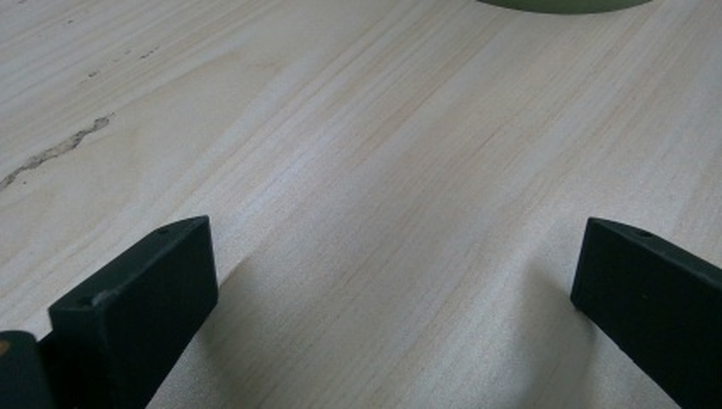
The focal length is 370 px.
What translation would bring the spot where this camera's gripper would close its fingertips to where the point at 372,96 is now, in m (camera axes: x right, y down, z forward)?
(-0.006, -0.045, 0.015)

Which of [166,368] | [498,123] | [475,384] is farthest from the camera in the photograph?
[498,123]

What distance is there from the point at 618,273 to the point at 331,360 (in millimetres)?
67

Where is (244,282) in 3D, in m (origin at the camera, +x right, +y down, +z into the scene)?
(-0.031, 0.021, 0.100)

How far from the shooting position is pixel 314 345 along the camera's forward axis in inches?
3.64

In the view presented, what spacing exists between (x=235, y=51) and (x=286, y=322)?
10.1 centimetres

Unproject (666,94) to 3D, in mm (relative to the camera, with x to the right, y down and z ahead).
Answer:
(109, -39, 131)

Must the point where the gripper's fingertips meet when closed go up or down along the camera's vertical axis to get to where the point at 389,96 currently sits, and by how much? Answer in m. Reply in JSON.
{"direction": "up", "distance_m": 0.045}

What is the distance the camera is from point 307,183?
11.3cm

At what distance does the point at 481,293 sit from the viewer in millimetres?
99

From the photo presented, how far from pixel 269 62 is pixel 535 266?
4.43 inches

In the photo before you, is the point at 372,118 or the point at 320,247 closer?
the point at 320,247

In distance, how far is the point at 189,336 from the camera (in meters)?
0.074

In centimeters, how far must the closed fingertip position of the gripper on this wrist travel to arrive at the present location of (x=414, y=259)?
1.4

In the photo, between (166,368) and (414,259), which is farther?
(414,259)

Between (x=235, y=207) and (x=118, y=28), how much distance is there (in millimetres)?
97

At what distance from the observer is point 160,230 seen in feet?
0.250

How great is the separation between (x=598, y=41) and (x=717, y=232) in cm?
8.0

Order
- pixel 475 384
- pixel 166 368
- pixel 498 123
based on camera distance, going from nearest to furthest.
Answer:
pixel 166 368, pixel 475 384, pixel 498 123

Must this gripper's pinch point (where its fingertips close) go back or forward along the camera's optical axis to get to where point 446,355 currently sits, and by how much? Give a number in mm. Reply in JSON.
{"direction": "back", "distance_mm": 22}

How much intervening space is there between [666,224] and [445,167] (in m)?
0.067

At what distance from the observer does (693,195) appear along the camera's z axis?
11.3 cm

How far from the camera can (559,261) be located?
0.103 m

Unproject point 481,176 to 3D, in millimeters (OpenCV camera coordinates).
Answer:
(37, -9, 115)

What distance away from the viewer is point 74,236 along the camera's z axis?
105mm

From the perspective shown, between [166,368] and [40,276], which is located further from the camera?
[40,276]

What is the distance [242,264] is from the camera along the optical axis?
0.333 ft
